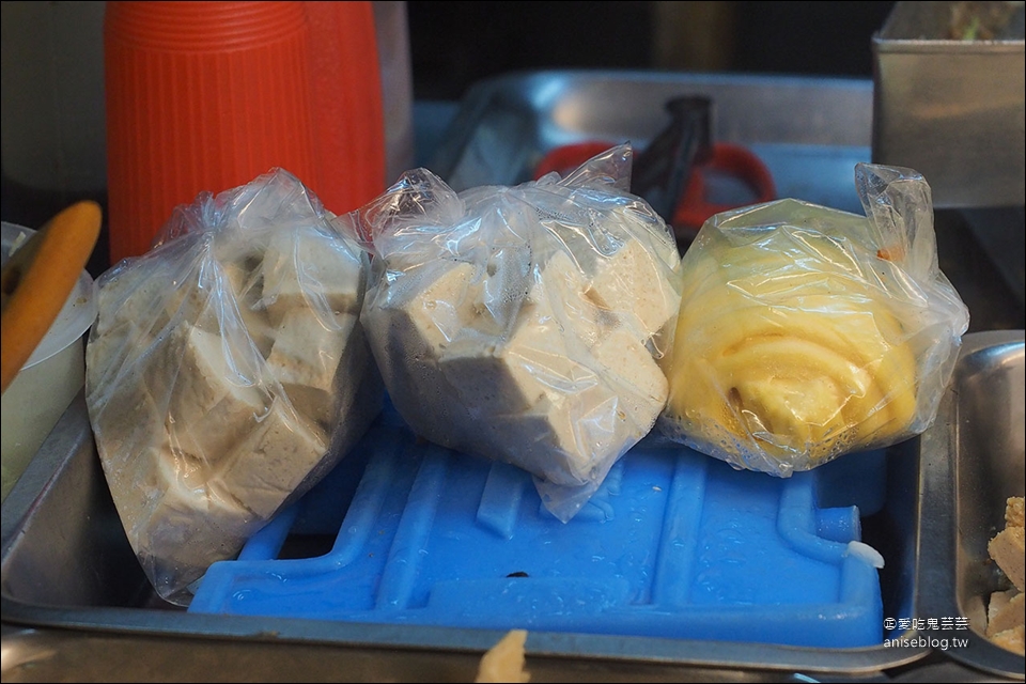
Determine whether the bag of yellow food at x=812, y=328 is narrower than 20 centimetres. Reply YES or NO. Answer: YES
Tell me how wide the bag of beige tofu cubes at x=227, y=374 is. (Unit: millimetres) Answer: 122 millimetres
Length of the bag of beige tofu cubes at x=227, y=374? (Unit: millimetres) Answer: 182 millimetres
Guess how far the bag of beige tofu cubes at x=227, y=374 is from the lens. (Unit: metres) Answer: 0.644 metres
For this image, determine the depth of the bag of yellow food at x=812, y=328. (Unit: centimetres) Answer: 65.3 centimetres
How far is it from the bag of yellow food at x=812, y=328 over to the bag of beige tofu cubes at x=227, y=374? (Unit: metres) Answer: 0.241 metres
